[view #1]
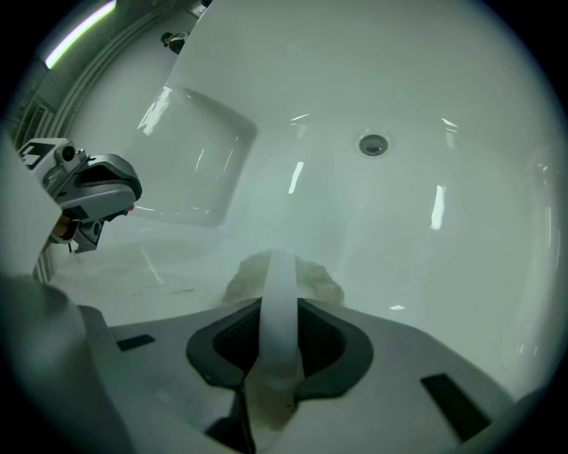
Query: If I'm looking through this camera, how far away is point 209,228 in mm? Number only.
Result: 496
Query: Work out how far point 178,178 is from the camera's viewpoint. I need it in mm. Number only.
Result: 427
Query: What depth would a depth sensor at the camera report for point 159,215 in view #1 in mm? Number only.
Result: 411
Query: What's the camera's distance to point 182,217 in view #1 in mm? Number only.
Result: 456
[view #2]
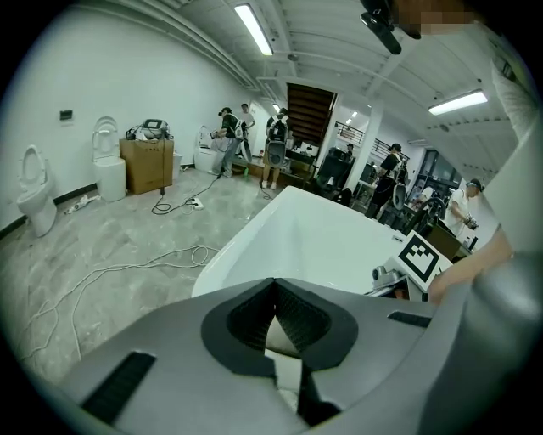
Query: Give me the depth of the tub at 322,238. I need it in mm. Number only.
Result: 683
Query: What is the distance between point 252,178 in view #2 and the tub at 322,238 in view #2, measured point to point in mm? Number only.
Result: 2527
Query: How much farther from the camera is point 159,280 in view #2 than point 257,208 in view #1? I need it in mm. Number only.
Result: 123
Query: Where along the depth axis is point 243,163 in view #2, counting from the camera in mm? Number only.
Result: 3145
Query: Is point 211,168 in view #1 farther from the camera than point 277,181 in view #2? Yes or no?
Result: no
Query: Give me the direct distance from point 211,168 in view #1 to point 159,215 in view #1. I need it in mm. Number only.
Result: 278
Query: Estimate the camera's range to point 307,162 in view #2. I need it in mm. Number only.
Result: 2353
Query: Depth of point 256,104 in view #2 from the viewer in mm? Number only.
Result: 3628
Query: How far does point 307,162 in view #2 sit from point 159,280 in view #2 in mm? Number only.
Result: 2660
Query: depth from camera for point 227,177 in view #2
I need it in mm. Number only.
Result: 2517
